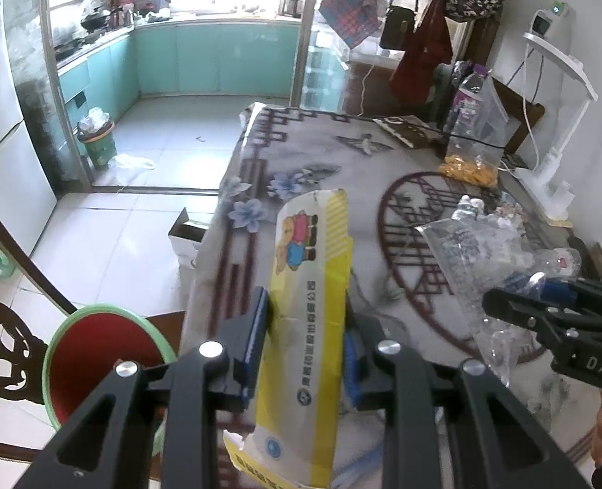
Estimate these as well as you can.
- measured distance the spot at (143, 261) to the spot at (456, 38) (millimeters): 1736
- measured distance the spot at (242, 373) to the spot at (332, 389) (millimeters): 33
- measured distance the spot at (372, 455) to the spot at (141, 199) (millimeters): 1594
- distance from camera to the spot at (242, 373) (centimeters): 7.6
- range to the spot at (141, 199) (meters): 1.408
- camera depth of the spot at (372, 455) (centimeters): 22.8
